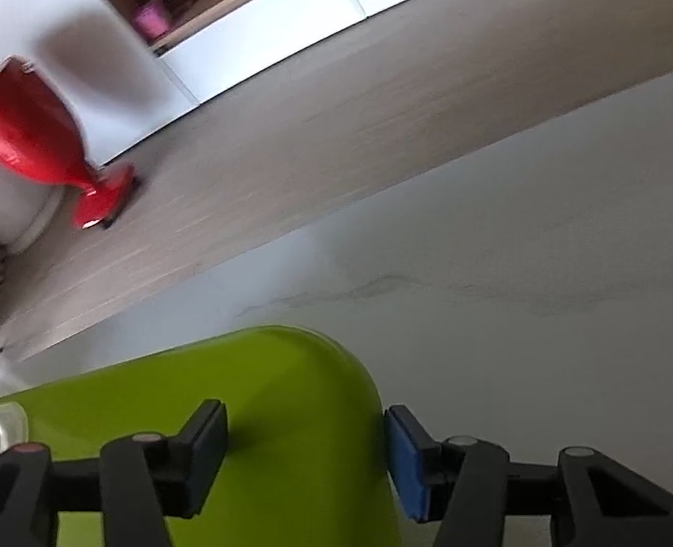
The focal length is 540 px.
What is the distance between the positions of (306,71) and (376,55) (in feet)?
0.752

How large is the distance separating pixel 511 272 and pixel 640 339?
8.6cm

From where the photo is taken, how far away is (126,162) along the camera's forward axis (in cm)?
162.2

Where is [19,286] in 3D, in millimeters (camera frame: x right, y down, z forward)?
(-1133, 35, 1661)

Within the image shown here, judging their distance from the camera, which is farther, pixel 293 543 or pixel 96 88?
pixel 96 88

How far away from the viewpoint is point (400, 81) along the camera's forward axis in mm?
1241

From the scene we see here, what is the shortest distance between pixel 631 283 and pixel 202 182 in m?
1.286

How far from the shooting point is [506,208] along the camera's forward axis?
0.321 meters

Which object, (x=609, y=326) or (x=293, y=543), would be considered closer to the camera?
(x=293, y=543)

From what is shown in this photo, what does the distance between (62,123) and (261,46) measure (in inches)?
25.45

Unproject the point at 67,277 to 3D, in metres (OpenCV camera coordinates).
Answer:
(-0.829, 0.006, 1.494)

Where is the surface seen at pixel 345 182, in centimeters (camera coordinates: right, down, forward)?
(2.1, -19.4, 111.7)

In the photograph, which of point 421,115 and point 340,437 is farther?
point 421,115

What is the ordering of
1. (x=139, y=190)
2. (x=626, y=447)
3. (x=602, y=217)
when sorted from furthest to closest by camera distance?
(x=139, y=190) → (x=602, y=217) → (x=626, y=447)

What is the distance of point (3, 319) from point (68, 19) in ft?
3.413

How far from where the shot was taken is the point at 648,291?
0.243m

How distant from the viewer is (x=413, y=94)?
46.65 inches

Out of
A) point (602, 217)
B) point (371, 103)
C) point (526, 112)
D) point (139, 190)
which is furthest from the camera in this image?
point (139, 190)

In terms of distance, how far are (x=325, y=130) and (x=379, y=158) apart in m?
0.218

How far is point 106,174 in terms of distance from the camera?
163.6 centimetres

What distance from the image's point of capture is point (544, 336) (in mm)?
261

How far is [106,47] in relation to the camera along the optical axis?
1463mm

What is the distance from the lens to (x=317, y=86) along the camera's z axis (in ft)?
4.600
